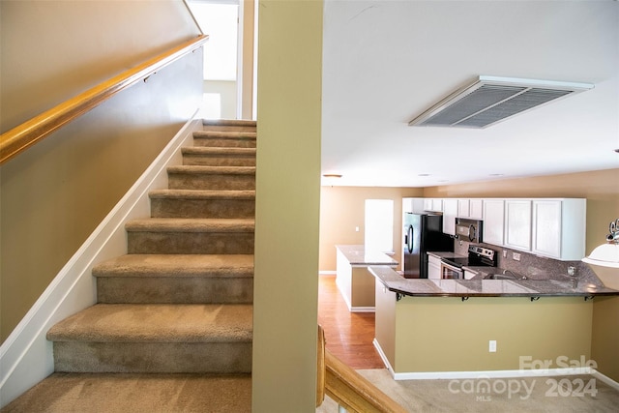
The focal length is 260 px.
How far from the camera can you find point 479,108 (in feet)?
4.16

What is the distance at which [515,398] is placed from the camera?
107 inches

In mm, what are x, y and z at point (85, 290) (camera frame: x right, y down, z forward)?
(-983, 370, 1157)

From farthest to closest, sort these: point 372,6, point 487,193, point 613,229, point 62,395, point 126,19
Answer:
1. point 487,193
2. point 613,229
3. point 126,19
4. point 62,395
5. point 372,6

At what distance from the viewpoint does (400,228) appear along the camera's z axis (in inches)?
295

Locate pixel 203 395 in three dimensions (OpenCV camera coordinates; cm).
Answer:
(-35, 63, 88)

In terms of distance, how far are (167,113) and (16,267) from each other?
146cm

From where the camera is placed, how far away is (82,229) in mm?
1212

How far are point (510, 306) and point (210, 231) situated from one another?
11.3 feet

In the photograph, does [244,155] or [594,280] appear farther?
[594,280]

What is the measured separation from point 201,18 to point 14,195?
4.09m

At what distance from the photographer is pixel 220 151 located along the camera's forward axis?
6.89ft

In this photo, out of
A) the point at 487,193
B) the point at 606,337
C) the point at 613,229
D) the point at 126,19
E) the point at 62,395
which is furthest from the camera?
the point at 487,193

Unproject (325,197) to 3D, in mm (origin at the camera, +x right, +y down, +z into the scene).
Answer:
(436, -238, 7195)

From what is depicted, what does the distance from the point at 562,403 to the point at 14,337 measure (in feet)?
14.0

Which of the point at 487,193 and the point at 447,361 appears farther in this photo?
the point at 487,193

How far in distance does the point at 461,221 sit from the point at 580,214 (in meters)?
2.04

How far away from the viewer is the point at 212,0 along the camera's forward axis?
3.52 m

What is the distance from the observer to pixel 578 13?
26.0 inches

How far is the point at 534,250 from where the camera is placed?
11.3 ft

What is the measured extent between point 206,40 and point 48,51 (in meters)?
1.78

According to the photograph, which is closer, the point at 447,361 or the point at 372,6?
the point at 372,6

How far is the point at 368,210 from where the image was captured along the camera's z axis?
7379mm
